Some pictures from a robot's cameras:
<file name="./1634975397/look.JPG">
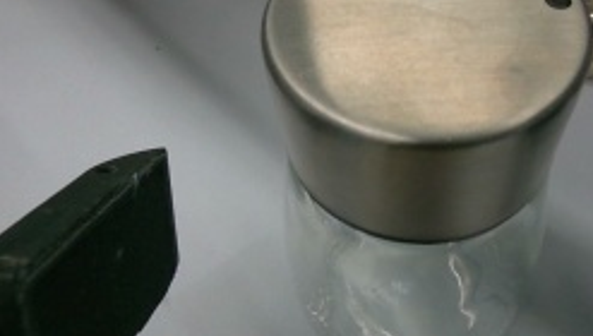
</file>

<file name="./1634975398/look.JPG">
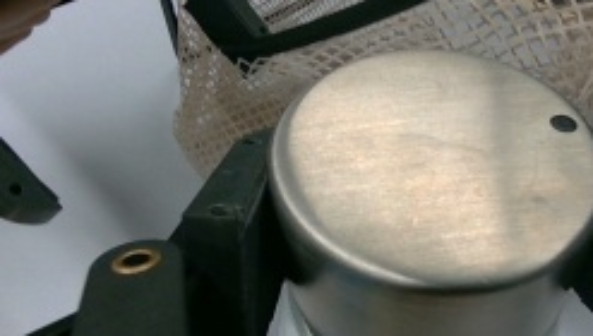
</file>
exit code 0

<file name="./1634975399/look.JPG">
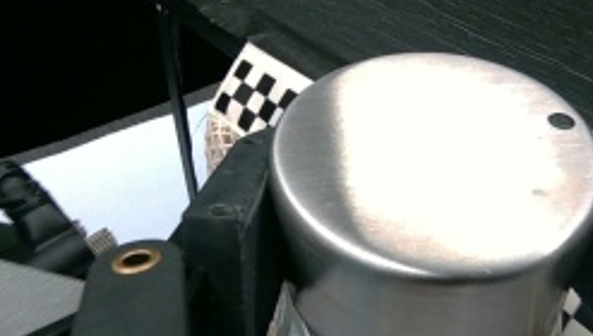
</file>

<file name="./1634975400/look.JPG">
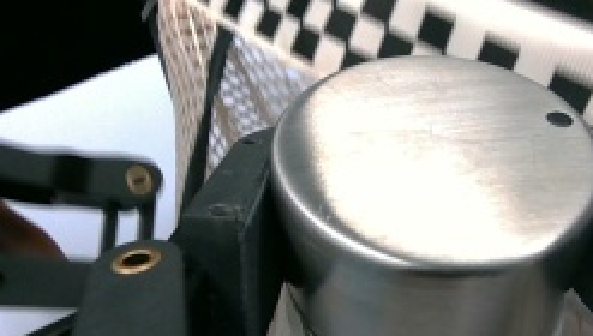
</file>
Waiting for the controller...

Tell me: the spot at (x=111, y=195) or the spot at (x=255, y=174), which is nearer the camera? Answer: spot at (x=255, y=174)
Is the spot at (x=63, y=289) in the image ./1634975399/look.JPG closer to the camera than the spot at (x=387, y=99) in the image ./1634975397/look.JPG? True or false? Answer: false
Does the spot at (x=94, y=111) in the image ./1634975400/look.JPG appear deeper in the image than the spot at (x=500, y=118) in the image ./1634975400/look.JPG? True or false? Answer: true
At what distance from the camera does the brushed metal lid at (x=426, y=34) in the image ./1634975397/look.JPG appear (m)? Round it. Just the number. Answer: 0.07
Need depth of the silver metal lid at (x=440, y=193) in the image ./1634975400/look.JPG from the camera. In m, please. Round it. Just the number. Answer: 0.07
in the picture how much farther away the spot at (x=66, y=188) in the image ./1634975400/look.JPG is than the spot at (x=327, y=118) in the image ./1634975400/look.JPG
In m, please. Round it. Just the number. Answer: 0.03
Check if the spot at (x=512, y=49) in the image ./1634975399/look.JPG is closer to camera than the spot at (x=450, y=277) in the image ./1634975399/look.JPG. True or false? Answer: false
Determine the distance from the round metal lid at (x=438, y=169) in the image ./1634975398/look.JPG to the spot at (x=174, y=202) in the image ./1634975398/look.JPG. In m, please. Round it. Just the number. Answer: 0.28
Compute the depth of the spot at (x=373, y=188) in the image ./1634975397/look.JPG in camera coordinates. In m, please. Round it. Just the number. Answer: 0.07
